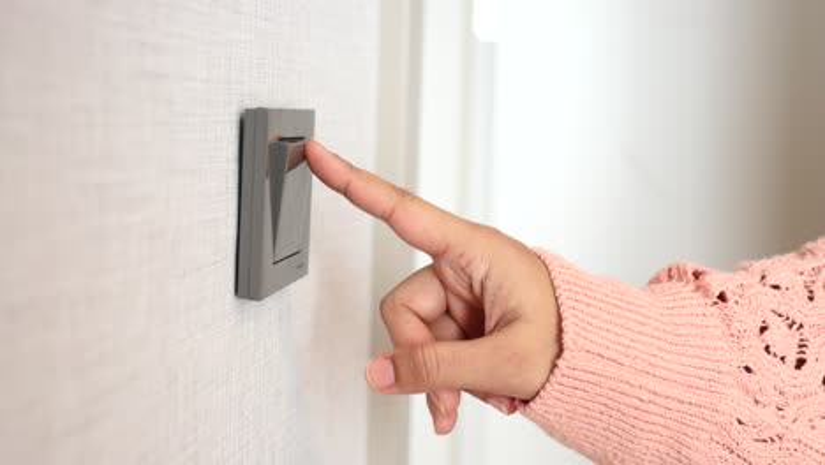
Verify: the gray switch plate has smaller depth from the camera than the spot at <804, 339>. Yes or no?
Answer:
yes
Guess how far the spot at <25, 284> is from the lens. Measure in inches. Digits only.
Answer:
14.9
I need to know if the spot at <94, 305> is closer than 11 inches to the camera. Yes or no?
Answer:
no
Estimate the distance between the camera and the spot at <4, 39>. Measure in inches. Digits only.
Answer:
14.4
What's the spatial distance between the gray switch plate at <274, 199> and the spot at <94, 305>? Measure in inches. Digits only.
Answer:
5.9
